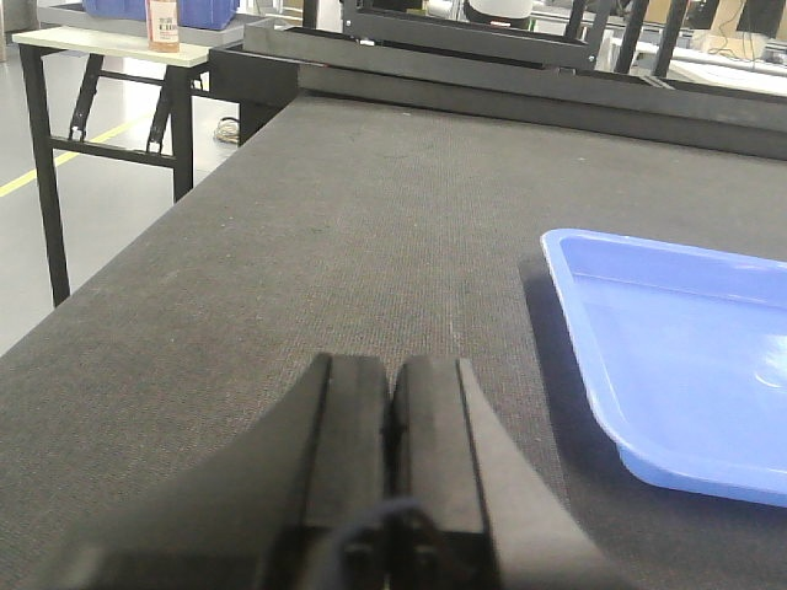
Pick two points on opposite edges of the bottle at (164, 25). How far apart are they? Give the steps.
Actual size ≈ 6.0 cm
Edges: (146, 27), (177, 25)
Apparent size = √((177 - 146)² + (27 - 25)²) = 31 px
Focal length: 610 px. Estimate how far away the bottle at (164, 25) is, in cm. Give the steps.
Depth = focal length · actual size / apparent size = 610 · 6.0 / 31 = 118.1 cm
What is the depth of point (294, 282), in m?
0.432
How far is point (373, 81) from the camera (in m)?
0.923
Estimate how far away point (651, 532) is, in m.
0.268
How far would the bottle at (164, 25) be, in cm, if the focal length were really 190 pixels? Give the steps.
Depth = focal length · actual size / apparent size = 190 · 6.0 / 31 = 36.8 cm
